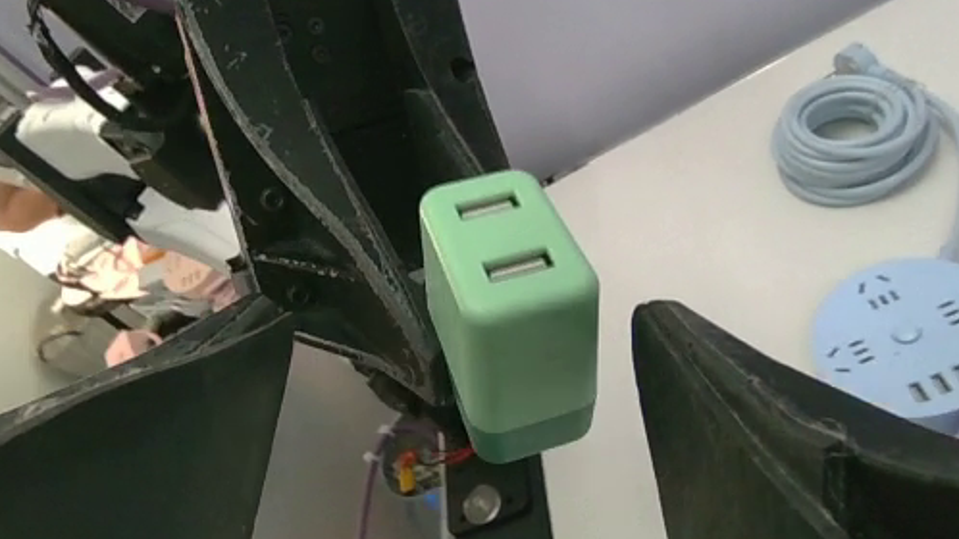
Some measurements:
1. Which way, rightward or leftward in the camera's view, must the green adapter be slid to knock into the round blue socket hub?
rightward
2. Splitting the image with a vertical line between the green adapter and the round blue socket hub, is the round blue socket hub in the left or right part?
right
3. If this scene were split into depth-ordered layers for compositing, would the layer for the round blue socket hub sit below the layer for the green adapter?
yes
